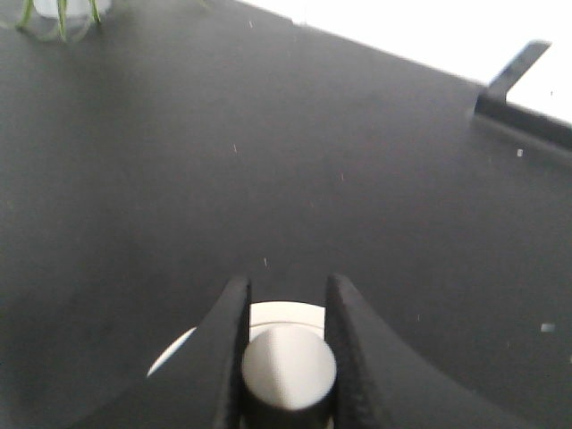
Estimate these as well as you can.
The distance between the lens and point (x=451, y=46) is 0.59 meters.
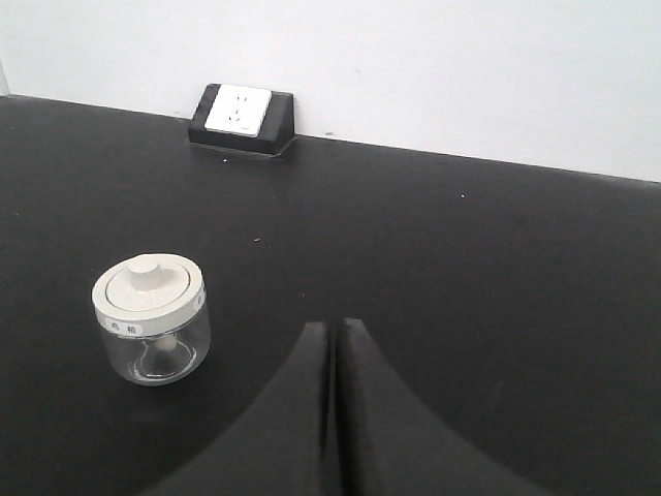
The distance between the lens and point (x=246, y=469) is 0.07 meters.
